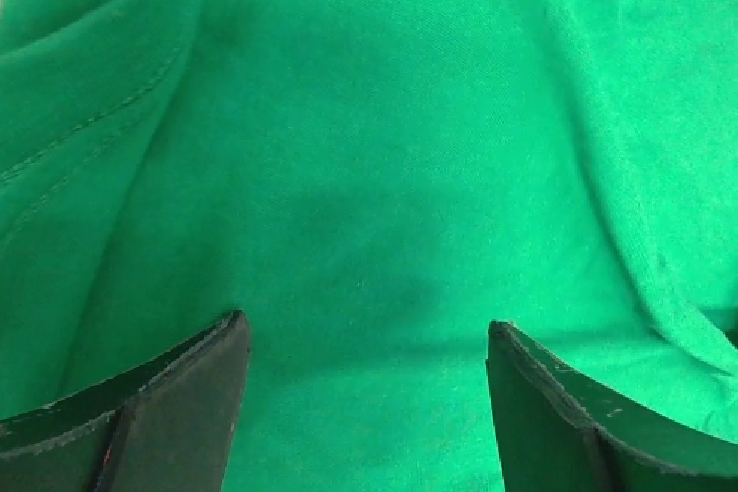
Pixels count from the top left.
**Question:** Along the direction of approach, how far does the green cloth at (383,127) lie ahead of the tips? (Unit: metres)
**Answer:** 0.049 metres

